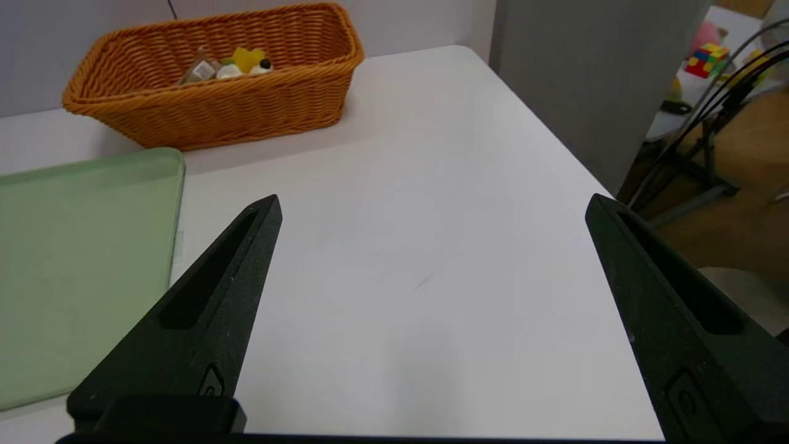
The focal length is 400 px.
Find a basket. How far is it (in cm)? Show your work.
Location: (212, 113)
Endpoints: (63, 101), (361, 61)
Size in pixels = √((361 − 63)² + (101 − 61)²) = 301 px
Physical size ≈ 27.8 cm
Distance = focal length × physical size / size in pixels = 400 × 27.8 / 301 = 36.9 cm
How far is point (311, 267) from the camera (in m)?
0.33
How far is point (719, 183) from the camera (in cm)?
144.7
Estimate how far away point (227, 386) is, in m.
0.08
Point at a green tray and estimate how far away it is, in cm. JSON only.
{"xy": [89, 211], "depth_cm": 38.1}
